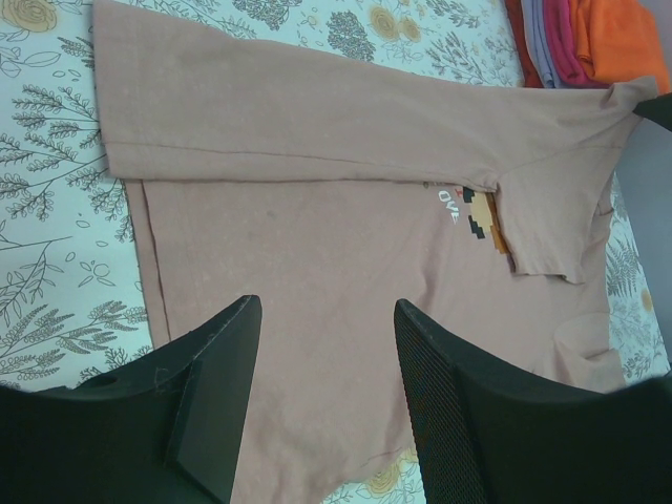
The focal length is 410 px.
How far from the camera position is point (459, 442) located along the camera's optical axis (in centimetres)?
7.2

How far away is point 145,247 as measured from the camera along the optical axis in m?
0.26

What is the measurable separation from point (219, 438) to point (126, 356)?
171 mm

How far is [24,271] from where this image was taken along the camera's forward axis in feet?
0.72

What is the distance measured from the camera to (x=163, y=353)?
91 millimetres

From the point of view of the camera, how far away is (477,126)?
471mm

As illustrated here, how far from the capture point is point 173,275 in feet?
0.86

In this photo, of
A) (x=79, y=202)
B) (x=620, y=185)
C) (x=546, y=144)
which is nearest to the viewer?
(x=79, y=202)

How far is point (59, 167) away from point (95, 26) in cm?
10.1

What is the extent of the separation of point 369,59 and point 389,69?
2.4cm

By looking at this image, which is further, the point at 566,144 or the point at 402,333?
the point at 566,144

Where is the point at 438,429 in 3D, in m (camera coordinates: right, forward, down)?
(0.023, 0.086, 0.037)

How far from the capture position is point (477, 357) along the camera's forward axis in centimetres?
8.9

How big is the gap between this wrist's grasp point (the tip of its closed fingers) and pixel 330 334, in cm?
17.5

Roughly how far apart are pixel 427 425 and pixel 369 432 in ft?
0.82

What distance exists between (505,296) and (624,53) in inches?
14.52

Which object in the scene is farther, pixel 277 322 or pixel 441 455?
pixel 277 322

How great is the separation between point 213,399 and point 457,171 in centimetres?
40.5

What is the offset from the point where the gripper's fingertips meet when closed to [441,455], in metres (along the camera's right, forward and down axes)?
(0.025, -0.066, 0.023)

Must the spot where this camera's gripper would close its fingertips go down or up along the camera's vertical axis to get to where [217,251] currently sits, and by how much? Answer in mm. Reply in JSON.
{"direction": "up", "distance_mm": 21}

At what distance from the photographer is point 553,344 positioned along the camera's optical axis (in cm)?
49.6

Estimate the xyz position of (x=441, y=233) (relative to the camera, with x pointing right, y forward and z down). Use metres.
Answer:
(0.114, 0.412, -0.022)

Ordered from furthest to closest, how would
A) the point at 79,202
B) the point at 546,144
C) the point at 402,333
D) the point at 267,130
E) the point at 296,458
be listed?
the point at 546,144 → the point at 267,130 → the point at 296,458 → the point at 79,202 → the point at 402,333

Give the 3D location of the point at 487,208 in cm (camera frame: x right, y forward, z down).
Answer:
(18.1, 46.6, -5.4)

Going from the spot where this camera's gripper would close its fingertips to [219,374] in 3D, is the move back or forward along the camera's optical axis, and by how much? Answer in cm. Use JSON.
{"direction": "back", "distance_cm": 5.1}

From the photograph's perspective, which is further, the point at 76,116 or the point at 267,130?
the point at 267,130

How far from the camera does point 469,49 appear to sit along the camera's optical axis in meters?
0.51
